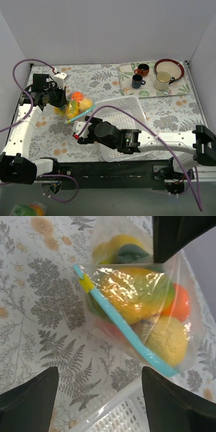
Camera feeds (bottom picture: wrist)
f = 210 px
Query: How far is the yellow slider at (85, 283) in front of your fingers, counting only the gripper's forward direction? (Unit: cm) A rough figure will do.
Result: 9cm
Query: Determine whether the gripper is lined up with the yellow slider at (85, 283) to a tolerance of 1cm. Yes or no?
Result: no
